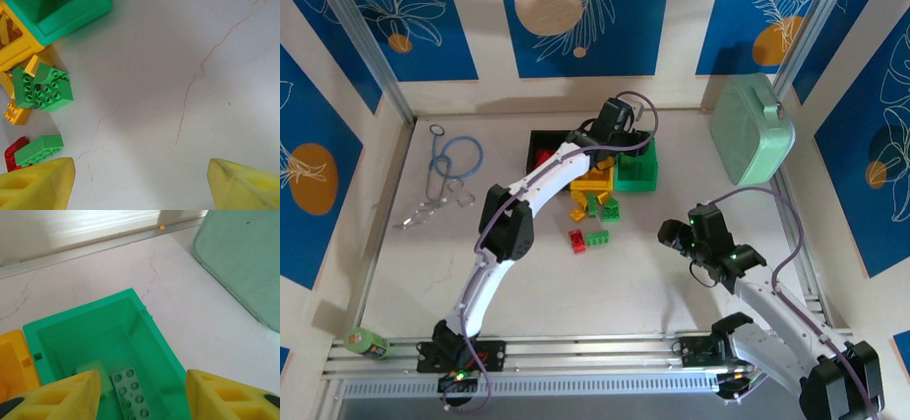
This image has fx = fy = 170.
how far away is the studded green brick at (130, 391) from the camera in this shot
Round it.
around 0.22 metres

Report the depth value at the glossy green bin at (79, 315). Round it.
around 0.18 metres

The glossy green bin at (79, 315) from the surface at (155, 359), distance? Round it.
around 0.10 metres

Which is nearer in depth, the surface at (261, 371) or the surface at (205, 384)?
the surface at (205, 384)

